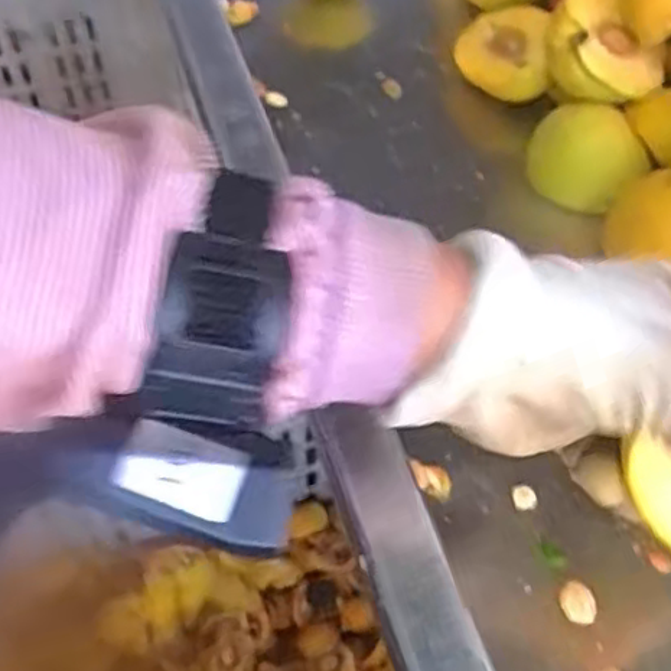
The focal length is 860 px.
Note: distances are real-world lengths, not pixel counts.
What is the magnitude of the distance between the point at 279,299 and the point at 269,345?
1.3 centimetres

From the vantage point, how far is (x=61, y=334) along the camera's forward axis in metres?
0.223

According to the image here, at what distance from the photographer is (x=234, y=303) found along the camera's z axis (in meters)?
0.234

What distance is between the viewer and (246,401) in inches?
9.96

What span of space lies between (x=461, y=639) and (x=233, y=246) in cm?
14.6

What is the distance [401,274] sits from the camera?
249mm

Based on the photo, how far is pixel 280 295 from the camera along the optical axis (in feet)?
0.776

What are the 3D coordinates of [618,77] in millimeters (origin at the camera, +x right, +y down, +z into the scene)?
(158, -144, 473)

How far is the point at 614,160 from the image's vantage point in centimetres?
46.3

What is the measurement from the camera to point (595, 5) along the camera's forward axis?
476mm

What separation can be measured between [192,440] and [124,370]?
27 mm

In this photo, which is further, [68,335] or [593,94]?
[593,94]

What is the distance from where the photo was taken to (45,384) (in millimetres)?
233

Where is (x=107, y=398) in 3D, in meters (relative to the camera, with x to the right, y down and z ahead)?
(-0.068, 0.019, 0.256)

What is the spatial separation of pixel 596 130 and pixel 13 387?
1.164 ft

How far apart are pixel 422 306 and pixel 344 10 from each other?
42.0cm

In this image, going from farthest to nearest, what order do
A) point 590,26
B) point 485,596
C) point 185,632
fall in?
1. point 185,632
2. point 590,26
3. point 485,596

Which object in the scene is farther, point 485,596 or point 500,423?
point 485,596

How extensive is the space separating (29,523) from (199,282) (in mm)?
461

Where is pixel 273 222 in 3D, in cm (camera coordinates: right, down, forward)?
(-1.8, -3.2, 24.3)

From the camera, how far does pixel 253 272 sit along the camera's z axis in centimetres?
23.6

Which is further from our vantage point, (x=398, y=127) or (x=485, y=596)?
(x=398, y=127)

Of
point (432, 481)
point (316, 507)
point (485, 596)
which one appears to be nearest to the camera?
point (432, 481)
